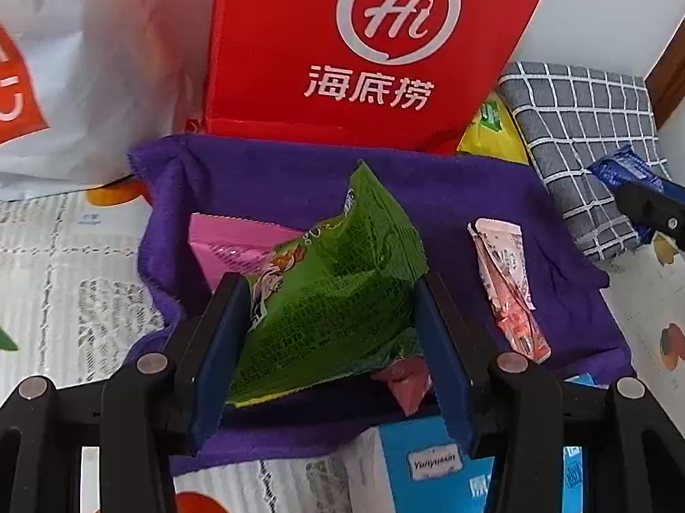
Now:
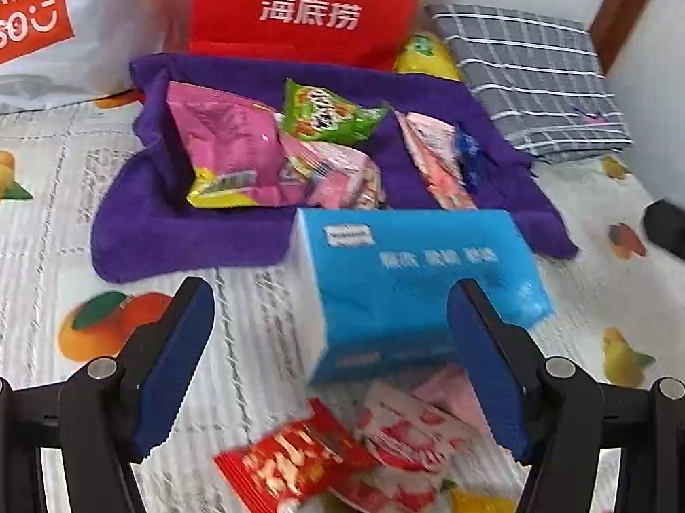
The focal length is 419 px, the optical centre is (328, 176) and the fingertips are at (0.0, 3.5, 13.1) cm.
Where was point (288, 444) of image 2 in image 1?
out of view
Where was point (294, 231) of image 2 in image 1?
[364, 442]
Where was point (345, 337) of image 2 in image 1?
out of view
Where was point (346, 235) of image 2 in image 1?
[432, 462]
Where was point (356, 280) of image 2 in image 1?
out of view
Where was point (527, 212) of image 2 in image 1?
[599, 354]
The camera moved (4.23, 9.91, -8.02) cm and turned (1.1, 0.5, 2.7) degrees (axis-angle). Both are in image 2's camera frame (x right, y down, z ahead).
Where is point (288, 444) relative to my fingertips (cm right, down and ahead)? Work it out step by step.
Same point in image 1: out of view, so can't triangulate
Depth by eye ~ 17.3 cm
Right of the camera ~ -2.0 cm
Down from the camera ~ 13.1 cm
Offset = (right, down, depth) - fingertips = (-2.0, 13.1, 17.3) - (0.0, 3.5, 13.1) = (-2.0, 9.6, 4.2) cm
Is that point where the fingertips would close? no
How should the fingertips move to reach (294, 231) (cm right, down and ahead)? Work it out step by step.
Same point in image 1: (364, 442)
Lens distortion: too large to triangulate
Depth by eye ~ 24.9 cm
Right of the camera = (x - centre x) * depth / focal length = (294 - 328) * 24.9 / 419 = -2.0 cm
Down from the camera = (y - centre y) * depth / focal length = (231 - 176) * 24.9 / 419 = 3.3 cm
Offset = (right, down, depth) - fingertips = (-2.0, 3.3, 24.9) - (0.0, 3.5, 13.1) = (-2.0, -0.2, 11.8) cm
Is that point where the fingertips would close? no
